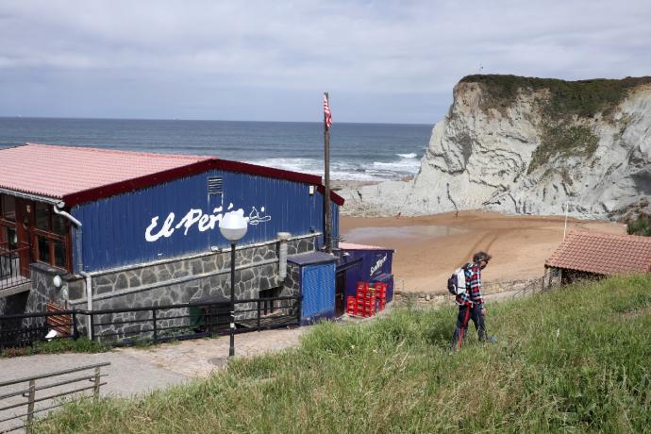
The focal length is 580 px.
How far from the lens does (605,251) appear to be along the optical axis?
18.0 m

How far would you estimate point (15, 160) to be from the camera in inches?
721

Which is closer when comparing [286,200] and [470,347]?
[470,347]

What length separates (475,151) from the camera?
47.6 metres

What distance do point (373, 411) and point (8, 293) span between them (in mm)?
11852

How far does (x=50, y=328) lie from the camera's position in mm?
13500

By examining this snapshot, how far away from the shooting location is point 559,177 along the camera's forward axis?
42.9 meters

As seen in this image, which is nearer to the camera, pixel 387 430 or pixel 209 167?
pixel 387 430

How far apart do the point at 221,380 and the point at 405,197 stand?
4204cm

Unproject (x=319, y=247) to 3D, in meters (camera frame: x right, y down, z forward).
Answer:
(-0.21, 1.03, 19.59)

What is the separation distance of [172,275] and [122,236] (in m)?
1.82

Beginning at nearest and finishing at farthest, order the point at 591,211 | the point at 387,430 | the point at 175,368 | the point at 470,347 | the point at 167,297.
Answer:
the point at 387,430, the point at 470,347, the point at 175,368, the point at 167,297, the point at 591,211

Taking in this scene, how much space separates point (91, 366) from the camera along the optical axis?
7.93 m

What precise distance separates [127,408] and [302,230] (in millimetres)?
12240

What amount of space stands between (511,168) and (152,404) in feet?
142

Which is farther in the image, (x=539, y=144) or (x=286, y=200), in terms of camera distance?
(x=539, y=144)

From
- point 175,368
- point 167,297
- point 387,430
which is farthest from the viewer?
point 167,297

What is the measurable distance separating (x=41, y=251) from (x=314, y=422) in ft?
36.7

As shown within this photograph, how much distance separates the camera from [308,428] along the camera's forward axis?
5332mm

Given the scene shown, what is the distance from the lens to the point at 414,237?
122ft

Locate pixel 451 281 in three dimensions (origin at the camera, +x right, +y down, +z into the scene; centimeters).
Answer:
(201, 103, 928)

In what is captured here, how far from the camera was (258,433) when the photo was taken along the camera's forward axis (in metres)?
5.39

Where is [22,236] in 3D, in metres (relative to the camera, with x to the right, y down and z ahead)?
(-7.73, 0.49, 14.83)
